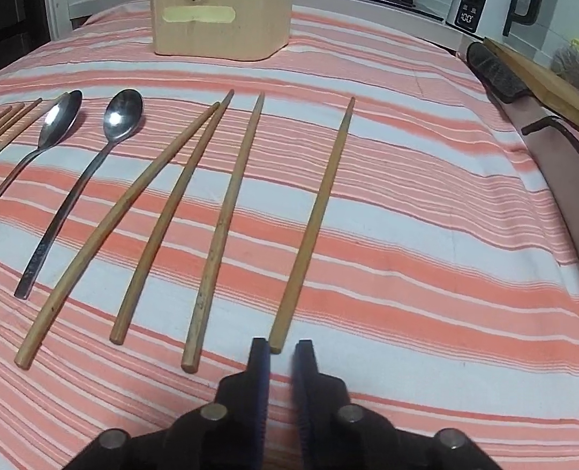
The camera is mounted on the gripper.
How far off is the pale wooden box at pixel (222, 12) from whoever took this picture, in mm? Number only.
302

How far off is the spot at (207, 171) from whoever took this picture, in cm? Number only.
19.7

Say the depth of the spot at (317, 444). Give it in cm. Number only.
6.9

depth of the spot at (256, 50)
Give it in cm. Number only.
33.8

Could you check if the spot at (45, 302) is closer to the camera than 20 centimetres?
Yes.

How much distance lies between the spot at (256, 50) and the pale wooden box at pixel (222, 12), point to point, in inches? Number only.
2.5

